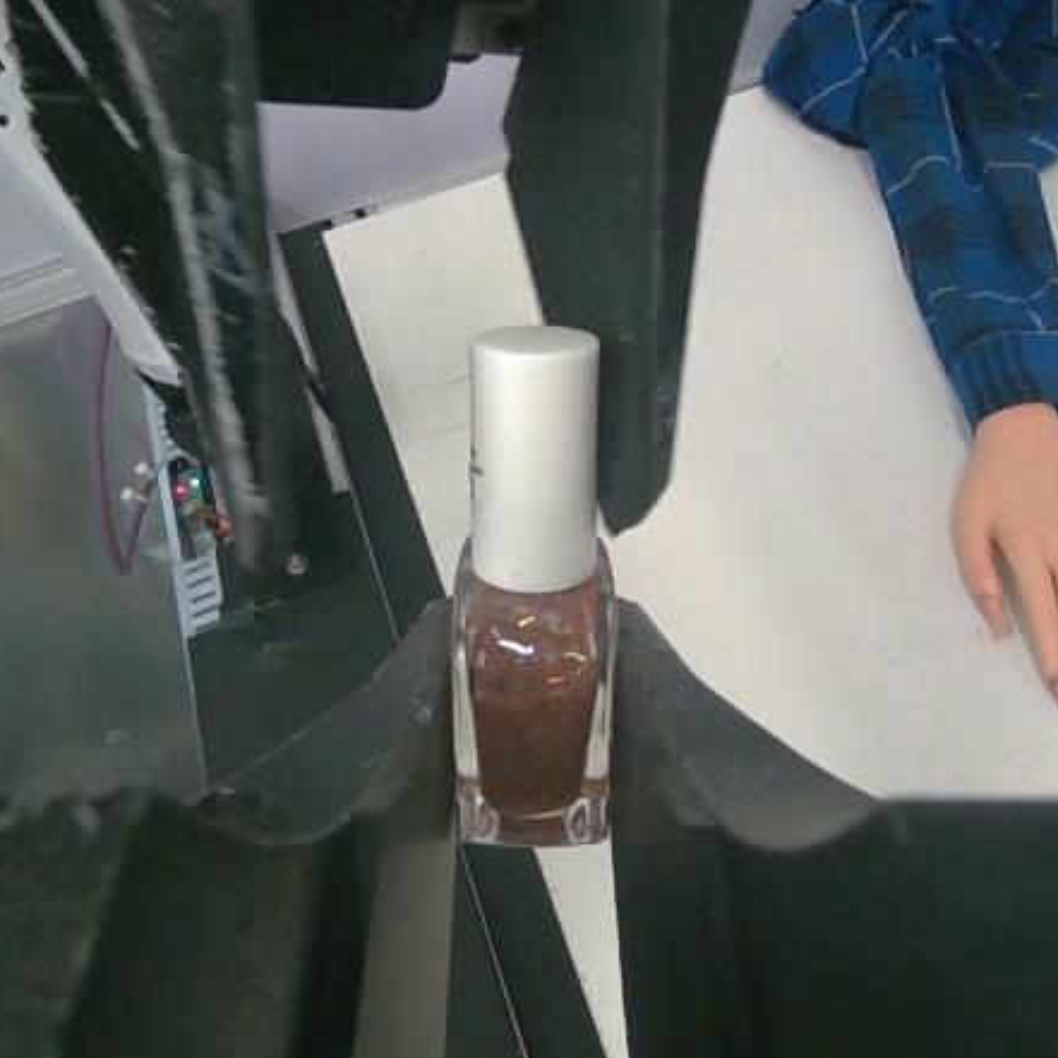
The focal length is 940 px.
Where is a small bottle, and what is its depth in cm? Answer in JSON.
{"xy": [533, 605], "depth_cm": 10.7}
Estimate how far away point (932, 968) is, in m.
0.031
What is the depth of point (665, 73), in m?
0.103
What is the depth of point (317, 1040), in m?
0.063
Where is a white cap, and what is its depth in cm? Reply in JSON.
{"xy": [533, 373], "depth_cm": 10.0}
